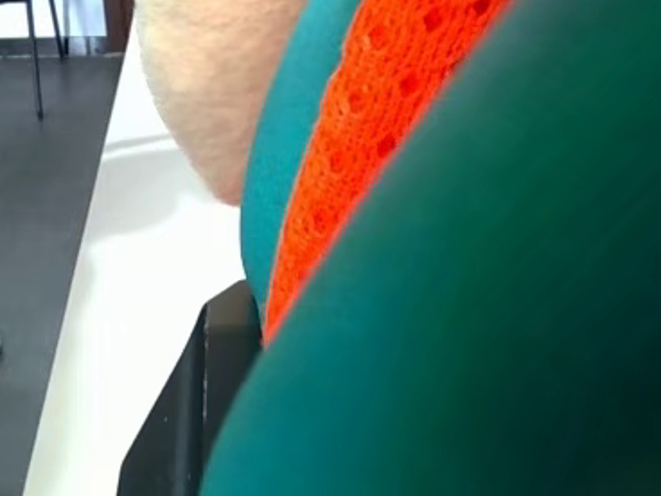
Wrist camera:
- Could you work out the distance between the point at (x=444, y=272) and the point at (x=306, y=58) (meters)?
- They're about 0.032 meters apart.
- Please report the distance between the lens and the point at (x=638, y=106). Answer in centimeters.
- 5.3 centimeters, roughly.
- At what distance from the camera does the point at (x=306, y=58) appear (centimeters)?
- Close to 7.7 centimeters.
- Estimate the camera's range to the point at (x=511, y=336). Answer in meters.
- Its depth is about 0.058 meters.
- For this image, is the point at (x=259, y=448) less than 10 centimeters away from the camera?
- yes
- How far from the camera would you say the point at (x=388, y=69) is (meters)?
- The point at (x=388, y=69) sits about 0.066 meters away.
